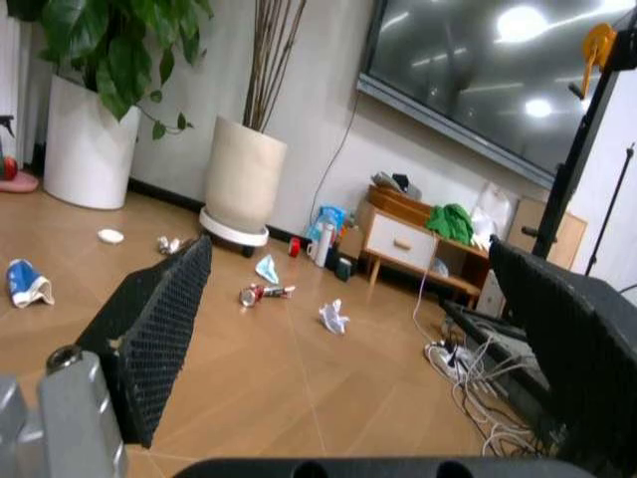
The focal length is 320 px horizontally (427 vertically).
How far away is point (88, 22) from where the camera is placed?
4.048 feet

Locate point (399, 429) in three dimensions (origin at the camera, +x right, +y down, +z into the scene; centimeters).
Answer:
(25.3, 43.0, 97.5)

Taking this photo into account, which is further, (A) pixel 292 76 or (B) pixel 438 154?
(B) pixel 438 154

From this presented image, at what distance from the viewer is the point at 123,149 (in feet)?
5.11

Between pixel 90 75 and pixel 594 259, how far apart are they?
10.212 ft

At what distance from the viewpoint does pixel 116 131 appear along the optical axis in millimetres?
1494

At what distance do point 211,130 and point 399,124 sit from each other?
128.4cm

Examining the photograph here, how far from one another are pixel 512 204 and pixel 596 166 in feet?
2.48

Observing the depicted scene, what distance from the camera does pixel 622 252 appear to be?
281.3 cm

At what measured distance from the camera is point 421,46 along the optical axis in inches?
82.88

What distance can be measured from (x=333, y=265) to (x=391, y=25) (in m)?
1.21

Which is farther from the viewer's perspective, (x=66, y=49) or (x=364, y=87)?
(x=364, y=87)

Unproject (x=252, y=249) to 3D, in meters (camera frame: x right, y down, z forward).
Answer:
(-0.348, 0.031, 1.739)

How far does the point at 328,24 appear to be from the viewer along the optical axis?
6.731 feet

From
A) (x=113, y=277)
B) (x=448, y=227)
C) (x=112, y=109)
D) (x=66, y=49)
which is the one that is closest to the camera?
(x=113, y=277)

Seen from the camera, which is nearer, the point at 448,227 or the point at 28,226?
the point at 28,226

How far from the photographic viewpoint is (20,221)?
3.831 ft

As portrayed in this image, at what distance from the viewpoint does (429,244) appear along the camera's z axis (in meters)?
2.12

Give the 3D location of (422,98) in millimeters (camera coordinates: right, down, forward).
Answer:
(721, -733, 2175)

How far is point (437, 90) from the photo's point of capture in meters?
2.18

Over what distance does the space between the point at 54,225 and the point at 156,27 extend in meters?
0.72

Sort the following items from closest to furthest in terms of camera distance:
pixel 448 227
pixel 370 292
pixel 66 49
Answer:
pixel 66 49 < pixel 370 292 < pixel 448 227

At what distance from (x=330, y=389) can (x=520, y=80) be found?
2.27m
